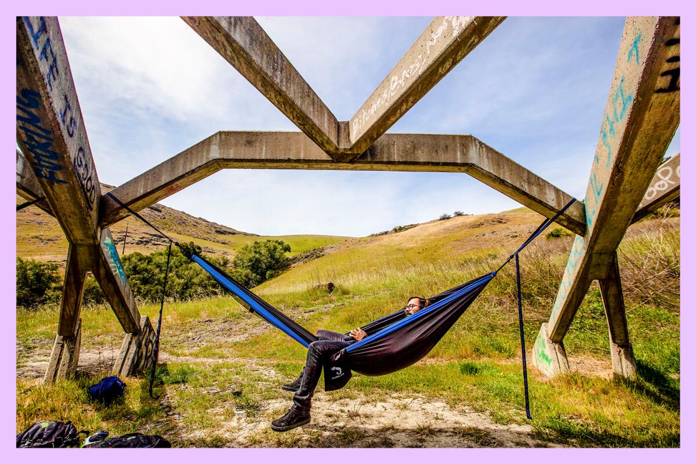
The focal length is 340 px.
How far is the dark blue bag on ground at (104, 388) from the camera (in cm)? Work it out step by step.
Opposite edges: (92, 399), (122, 380)
Physical span ~ 31.9 cm
Span in the image = sqrt((122 - 92)**2 + (399 - 380)**2) = 36 px
Distance from the camera = focal length * physical span / span in the image = 340 * 31.9 / 36 = 301.3 cm
